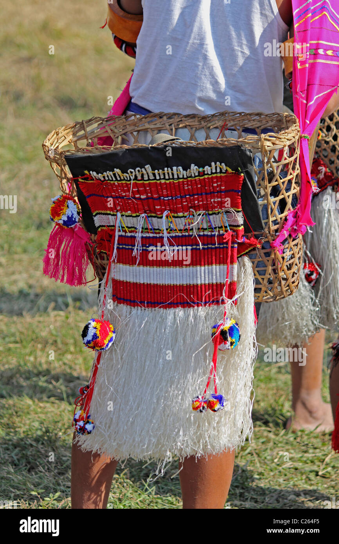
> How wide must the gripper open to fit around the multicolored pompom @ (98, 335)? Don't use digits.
Seven centimetres.
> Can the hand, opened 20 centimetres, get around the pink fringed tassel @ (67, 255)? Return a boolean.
True
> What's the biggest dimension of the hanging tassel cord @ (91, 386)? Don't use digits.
Forty-six centimetres.
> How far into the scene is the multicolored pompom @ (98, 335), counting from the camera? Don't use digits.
One hundred ninety-seven centimetres.
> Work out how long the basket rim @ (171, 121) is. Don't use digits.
Fifty-nine centimetres.
